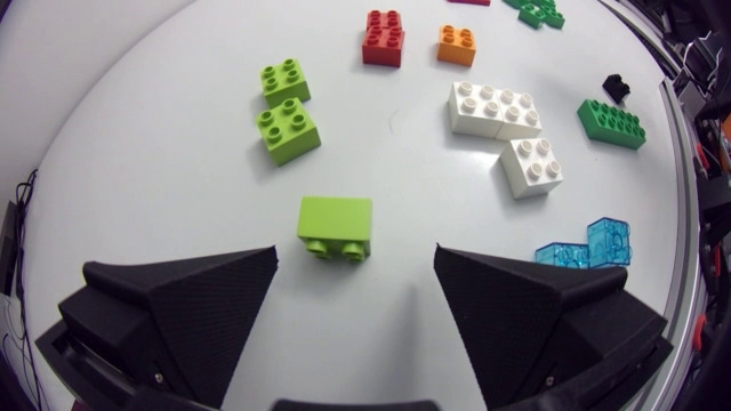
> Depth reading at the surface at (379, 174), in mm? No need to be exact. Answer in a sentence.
The camera is 152 millimeters from the surface at (379, 174).
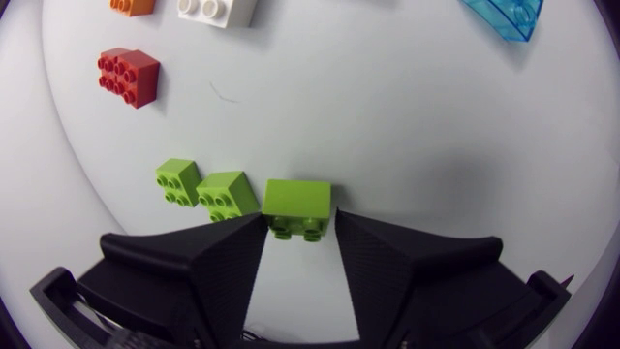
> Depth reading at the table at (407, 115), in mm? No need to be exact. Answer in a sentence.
The camera is 88 millimeters from the table at (407, 115).
